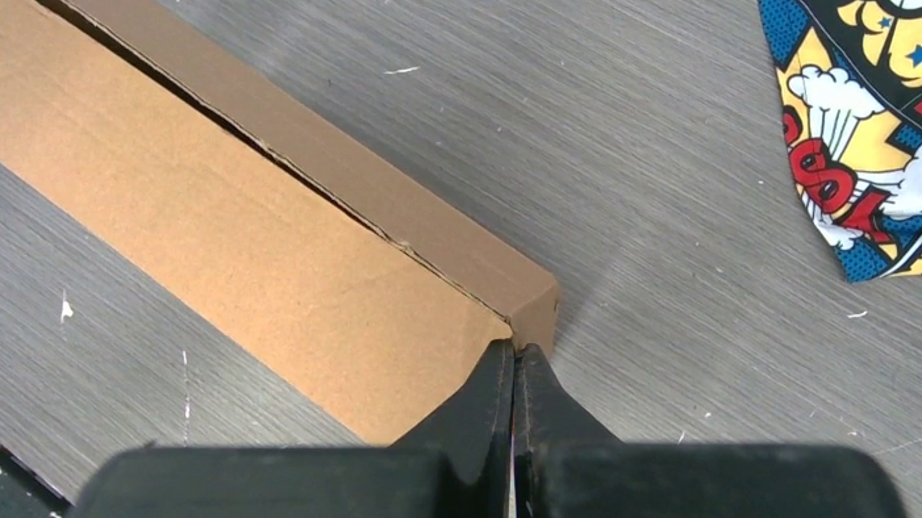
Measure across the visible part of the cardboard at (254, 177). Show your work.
Actual size ≈ 8.0 cm
Endpoints: (175, 293), (303, 108)
Size in the image = √((303 - 175)² + (293 - 108)²) = 225 px
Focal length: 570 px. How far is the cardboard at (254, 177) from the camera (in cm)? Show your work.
Depth = focal length × actual size / size in the image = 570 × 8.0 / 225 = 20.3 cm
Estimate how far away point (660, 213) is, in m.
0.371
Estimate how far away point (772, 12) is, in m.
0.375
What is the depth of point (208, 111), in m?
0.201
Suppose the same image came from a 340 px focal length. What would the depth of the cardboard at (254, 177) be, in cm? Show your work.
Depth = focal length × actual size / size in the image = 340 × 8.0 / 225 = 12.1 cm
